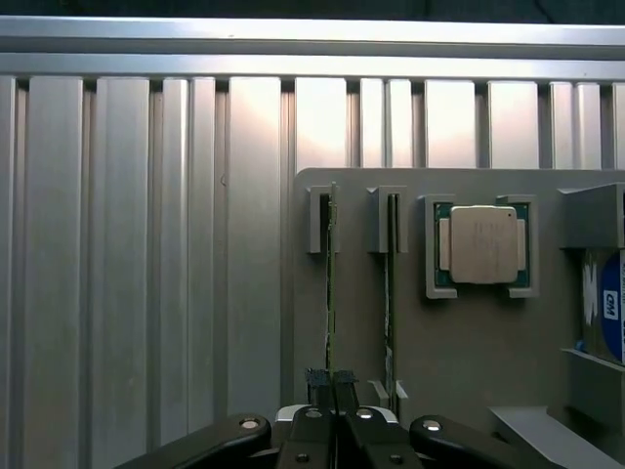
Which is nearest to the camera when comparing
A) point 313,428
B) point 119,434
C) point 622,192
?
point 313,428

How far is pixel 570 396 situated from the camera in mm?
223

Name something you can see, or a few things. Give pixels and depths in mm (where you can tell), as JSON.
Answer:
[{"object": "grey holder tray", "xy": [459, 371], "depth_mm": 223}, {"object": "ram", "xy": [331, 293]}, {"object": "square silver processor chip", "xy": [483, 245], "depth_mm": 212}]

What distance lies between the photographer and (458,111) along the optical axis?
0.236 meters

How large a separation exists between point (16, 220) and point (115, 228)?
60mm

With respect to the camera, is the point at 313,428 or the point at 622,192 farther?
the point at 622,192

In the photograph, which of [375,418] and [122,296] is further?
[122,296]

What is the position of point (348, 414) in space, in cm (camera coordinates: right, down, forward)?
(1.1, 5.1, 11.1)

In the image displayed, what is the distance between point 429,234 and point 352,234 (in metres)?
0.043

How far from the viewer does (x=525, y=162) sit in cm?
23.5

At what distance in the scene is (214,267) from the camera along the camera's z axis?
22.9 cm

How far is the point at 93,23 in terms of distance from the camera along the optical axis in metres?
0.229

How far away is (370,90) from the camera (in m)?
0.235

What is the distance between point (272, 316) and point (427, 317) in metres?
0.090

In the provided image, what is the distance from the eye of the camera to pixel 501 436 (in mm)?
220

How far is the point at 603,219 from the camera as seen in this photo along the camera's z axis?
199mm

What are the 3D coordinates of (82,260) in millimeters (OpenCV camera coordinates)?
(-136, 13, 226)

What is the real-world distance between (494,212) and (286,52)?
0.155 meters
